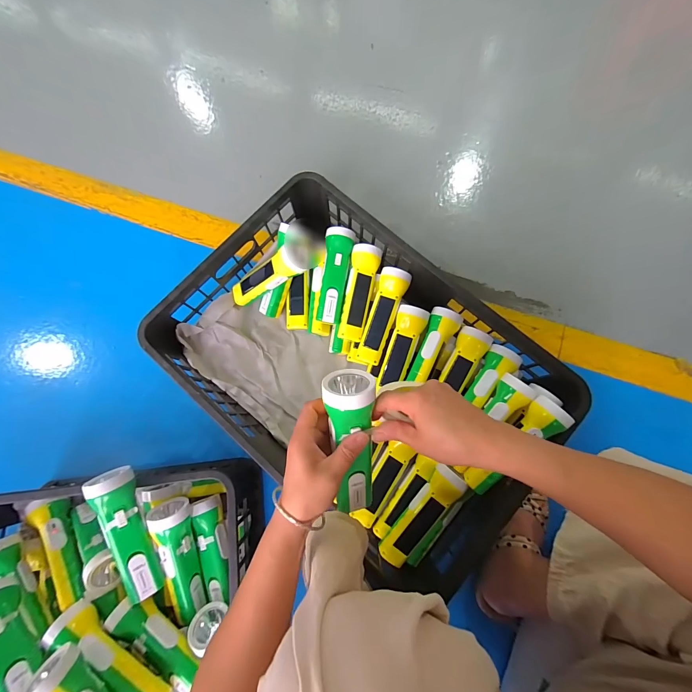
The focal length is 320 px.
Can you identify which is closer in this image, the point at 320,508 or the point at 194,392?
the point at 320,508

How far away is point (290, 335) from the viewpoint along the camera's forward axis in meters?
0.626

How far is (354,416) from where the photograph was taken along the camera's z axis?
1.026 ft

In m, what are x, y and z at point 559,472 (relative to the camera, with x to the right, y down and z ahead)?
(0.159, 0.094, 0.237)

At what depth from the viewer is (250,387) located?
595 millimetres

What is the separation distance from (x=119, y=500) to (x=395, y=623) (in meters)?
0.395

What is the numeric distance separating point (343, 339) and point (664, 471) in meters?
0.459

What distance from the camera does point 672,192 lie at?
27.14 inches

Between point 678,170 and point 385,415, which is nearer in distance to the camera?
point 385,415

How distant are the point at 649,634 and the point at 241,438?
0.492m

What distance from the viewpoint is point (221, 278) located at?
565 mm

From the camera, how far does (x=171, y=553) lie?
436 mm

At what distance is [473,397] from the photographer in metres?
0.503

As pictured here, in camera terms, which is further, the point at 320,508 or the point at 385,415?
the point at 385,415

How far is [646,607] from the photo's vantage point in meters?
0.303

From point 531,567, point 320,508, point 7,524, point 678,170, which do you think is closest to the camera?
point 320,508

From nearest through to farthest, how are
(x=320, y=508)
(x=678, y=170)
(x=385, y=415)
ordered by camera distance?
(x=320, y=508) < (x=385, y=415) < (x=678, y=170)

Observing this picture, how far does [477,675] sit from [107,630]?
46.3 cm

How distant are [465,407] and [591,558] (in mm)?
287

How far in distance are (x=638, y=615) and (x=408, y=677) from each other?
297mm

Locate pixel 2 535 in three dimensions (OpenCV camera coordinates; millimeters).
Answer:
(-535, 295, 495)

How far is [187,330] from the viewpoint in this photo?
1.878 ft

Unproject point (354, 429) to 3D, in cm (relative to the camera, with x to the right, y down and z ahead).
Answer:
(0.8, 8.4, 31.8)
